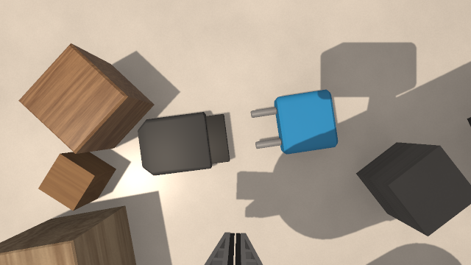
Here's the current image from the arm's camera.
the plug seen at [182, 143] forward distance from tips along the tool axis: 16 millimeters
claw tip to the cube seen at [417, 185] distance: 96 millimeters
fingers closest to the cube seen at [85, 101] or point [43, 51]: the cube seen at [85, 101]
forward reach from the fingertips to the plug seen at [302, 122]: 11 millimeters
point [327, 207] forward offset from fingertips along the tool axis: 25 millimeters
the plug seen at [302, 122] lateral side relative to the gripper: right
